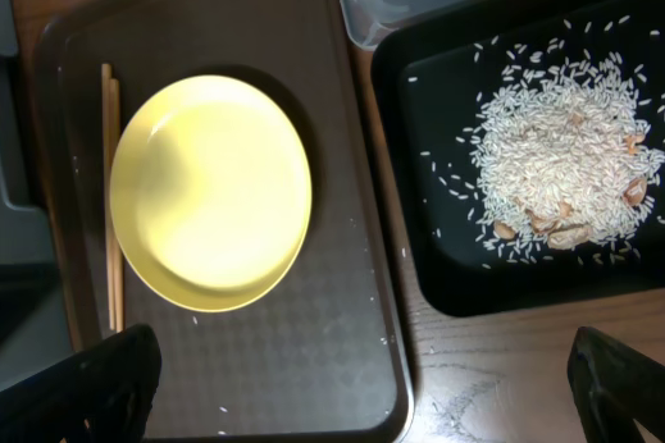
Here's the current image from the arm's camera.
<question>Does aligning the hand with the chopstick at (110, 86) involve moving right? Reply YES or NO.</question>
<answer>NO</answer>
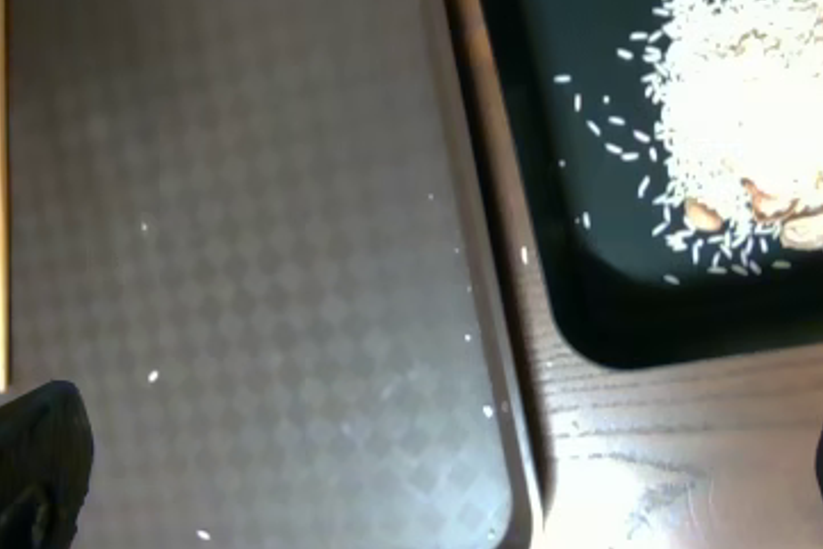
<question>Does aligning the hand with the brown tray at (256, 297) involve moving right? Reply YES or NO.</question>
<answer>NO</answer>
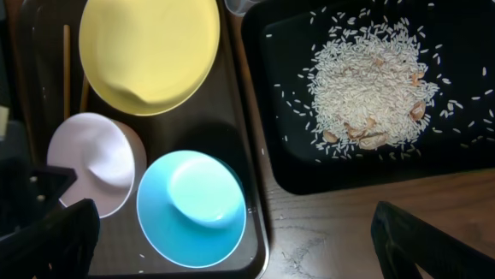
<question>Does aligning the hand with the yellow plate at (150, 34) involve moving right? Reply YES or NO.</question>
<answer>NO</answer>
